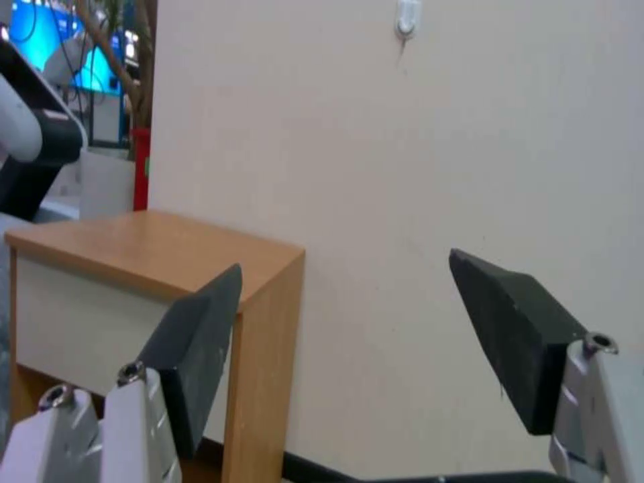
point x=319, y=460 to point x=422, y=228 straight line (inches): 20.0
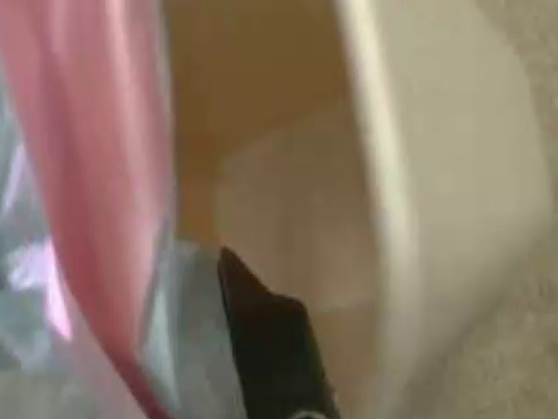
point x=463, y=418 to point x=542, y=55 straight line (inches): 9.9
